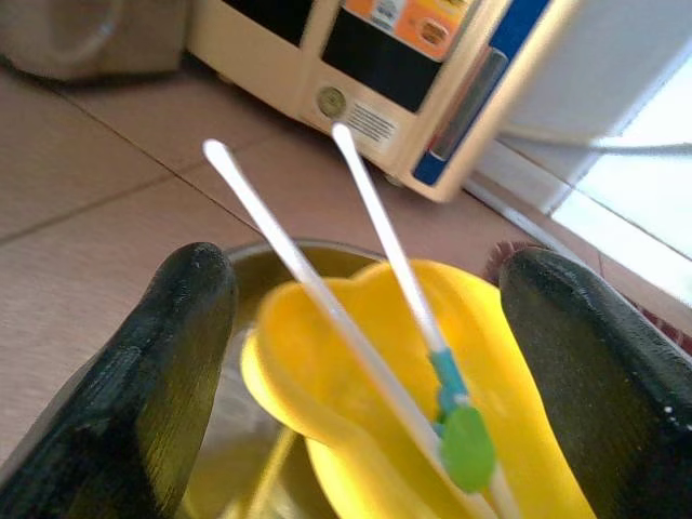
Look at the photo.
Can you tell how much farther the camera is from the spot at 410,207 than from the spot at 387,34? Measure in centimeters. Answer in JSON.
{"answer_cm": 7.1}
Quick check: how far is the spot at 410,207 from the spot at 30,343? Measure in centimeters. Answer in JSON.
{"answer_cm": 24.3}
For this image, determine the depth of the spot at 524,185. Measure in centimeters. Answer in JSON.
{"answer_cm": 42.7}
Measure the straight-line distance from the spot at 375,476 to the spot at 524,185. Measure in centimeters. Answer in JSON.
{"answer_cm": 37.8}
